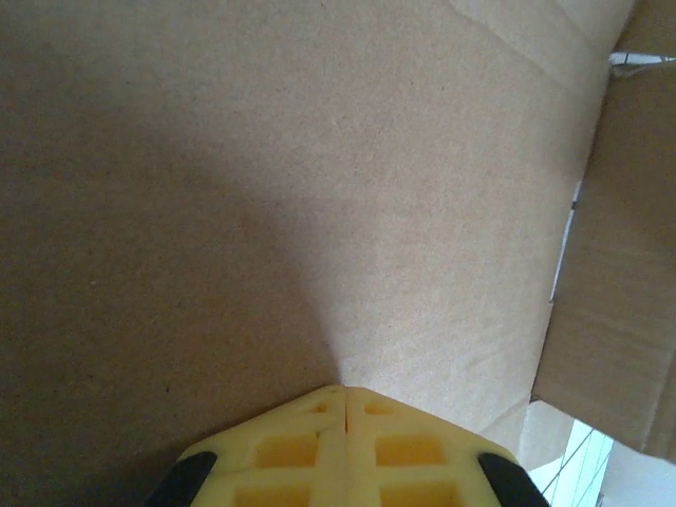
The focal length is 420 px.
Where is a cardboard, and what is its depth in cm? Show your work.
Position in the image: (606, 372)
Endpoints: (604, 107), (604, 432)
Apparent size = 432 - 107 = 325 px
Physical size ~ 14.9 cm
Distance = focal length * physical size / apparent size = 420 * 14.9 / 325 = 19.3 cm
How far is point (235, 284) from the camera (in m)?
0.069
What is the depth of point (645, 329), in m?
0.173
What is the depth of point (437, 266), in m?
0.113
